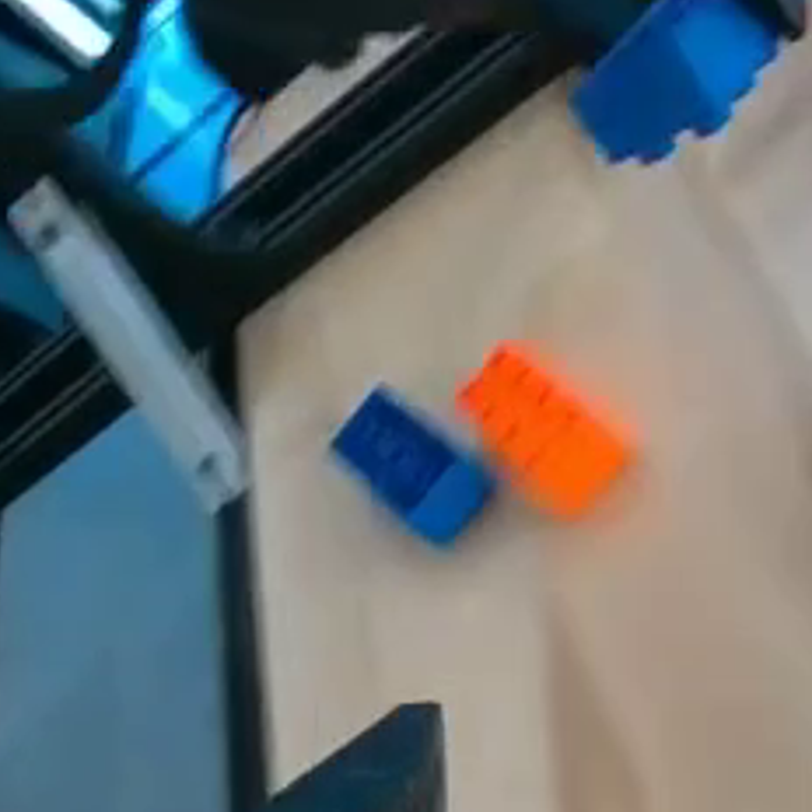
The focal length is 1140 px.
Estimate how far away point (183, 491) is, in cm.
48.6
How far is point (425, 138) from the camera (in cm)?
49.7
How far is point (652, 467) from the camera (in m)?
0.357
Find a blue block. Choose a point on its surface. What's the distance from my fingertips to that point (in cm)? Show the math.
Where the fingertips would meet: at (663, 746), depth ≈ 10.9 cm
Blue block: at (425, 477), depth ≈ 38.2 cm
Forward = object depth - fingertip depth = 38.2 - 10.9 = 27.3 cm
Right of the fingertips ≈ -5.4 cm
Down from the fingertips ≈ -4.4 cm
Straight-line distance = √(forward² + right² + down²) = √(27.3² + (-5.4)² + (-4.4)²) = 28.2 cm
